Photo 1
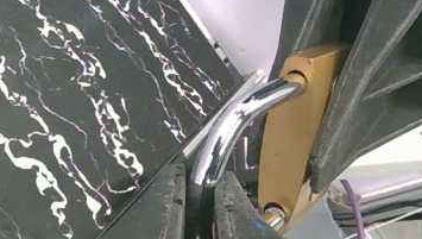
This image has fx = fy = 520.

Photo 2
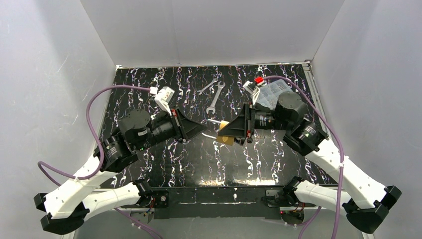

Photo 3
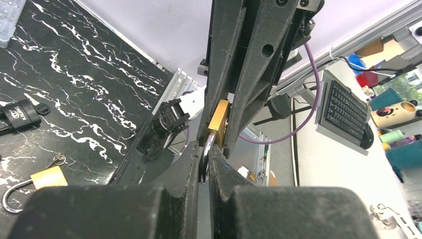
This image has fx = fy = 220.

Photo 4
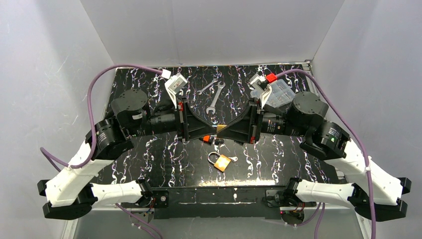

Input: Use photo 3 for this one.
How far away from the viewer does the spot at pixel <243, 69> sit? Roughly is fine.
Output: The spot at pixel <243, 69> is at a depth of 6 in.
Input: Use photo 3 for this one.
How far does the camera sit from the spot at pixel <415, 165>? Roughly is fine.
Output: The distance between the lens and the spot at pixel <415, 165> is 77 in.
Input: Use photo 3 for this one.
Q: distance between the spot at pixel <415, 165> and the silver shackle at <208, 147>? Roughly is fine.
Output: As the crow flies, the spot at pixel <415, 165> to the silver shackle at <208, 147> is 105 in.
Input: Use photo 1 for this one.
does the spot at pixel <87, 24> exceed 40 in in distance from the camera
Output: Nope
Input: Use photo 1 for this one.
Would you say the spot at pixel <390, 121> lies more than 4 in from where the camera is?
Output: Yep
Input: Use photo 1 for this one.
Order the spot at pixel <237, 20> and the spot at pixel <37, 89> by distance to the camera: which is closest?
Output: Weighing the spot at pixel <237, 20> against the spot at pixel <37, 89> for camera distance, the nearer is the spot at pixel <37, 89>.
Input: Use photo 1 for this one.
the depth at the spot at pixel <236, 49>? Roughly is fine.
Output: The spot at pixel <236, 49> sits 33 in from the camera.
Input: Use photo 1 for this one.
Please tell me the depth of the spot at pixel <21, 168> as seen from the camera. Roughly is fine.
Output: The range from the camera to the spot at pixel <21, 168> is 20 in.
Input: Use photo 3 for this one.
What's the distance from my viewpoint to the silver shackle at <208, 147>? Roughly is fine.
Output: The camera is separated from the silver shackle at <208, 147> by 5 in.
